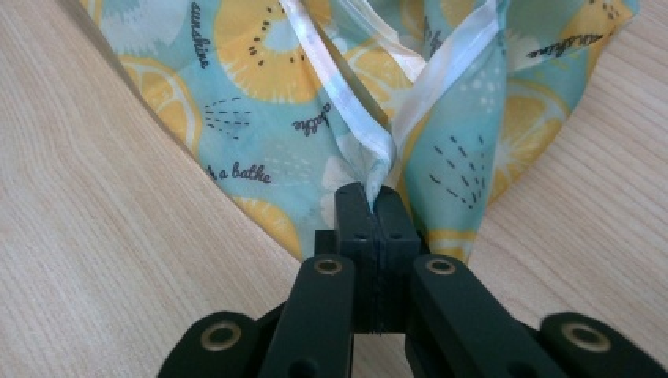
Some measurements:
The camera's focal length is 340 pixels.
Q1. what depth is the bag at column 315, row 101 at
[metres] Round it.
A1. Roughly 0.12 m

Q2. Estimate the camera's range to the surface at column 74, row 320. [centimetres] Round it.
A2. Roughly 11 cm

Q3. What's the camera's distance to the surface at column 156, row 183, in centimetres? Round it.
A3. Roughly 12 cm

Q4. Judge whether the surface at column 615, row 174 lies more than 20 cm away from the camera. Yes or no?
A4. No

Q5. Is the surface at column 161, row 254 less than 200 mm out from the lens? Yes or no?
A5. Yes

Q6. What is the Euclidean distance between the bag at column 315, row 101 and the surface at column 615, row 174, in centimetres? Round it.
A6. Roughly 11 cm

